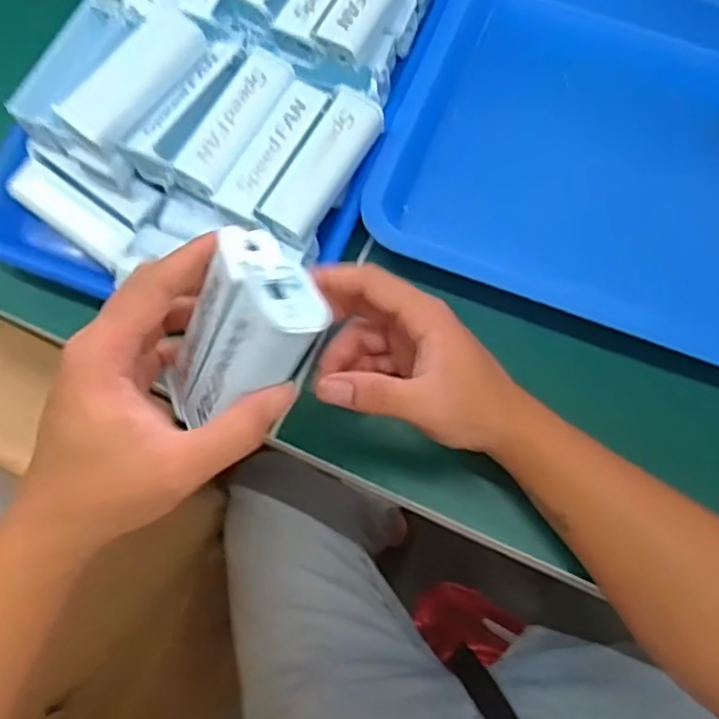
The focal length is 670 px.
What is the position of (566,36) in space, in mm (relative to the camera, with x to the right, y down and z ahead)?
(188, -287, 620)

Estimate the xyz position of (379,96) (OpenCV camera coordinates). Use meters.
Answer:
(0.016, -0.180, 0.485)

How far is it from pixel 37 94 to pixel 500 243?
1.503 ft

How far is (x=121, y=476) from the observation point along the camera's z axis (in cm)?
27.7

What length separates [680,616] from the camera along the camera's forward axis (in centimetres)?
33.3

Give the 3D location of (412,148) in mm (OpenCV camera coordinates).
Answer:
(38, -143, 476)

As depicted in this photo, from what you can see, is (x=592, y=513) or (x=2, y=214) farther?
(x=2, y=214)

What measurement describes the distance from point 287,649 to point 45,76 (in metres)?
0.46

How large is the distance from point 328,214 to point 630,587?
0.30 meters

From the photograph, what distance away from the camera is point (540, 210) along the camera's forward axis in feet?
2.33

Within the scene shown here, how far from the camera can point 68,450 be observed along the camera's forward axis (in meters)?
0.28

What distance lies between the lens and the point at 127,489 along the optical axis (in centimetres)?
27.7

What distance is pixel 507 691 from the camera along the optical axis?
0.51 m

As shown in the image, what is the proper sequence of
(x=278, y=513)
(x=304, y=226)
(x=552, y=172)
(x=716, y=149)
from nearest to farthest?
(x=304, y=226) → (x=716, y=149) → (x=278, y=513) → (x=552, y=172)

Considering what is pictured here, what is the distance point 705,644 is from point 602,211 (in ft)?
1.47

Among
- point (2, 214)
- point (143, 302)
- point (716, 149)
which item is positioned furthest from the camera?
point (716, 149)

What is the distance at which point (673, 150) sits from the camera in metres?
0.58

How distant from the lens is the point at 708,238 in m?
0.55

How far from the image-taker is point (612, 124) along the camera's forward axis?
0.63m

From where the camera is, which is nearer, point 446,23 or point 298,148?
point 298,148

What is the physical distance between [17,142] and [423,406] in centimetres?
35.4

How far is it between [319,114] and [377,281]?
0.478 ft

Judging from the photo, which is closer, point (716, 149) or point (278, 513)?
point (716, 149)
